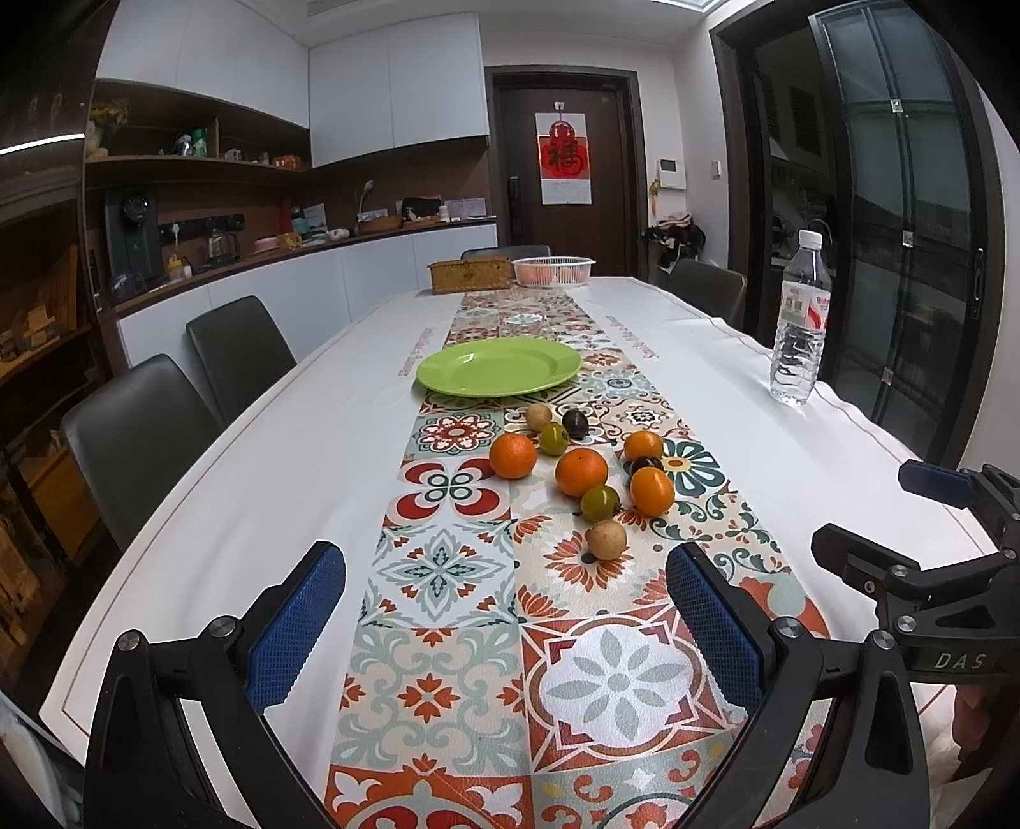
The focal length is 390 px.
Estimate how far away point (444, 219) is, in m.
2.02
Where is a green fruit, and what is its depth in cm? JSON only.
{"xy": [600, 502], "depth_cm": 26.6}
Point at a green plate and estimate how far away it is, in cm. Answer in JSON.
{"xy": [501, 366], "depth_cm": 55.2}
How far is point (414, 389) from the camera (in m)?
0.52
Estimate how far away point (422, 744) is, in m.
0.14
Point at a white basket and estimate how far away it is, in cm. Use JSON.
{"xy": [536, 271], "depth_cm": 113.7}
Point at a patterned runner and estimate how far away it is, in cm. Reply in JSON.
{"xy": [526, 680], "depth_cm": 17.6}
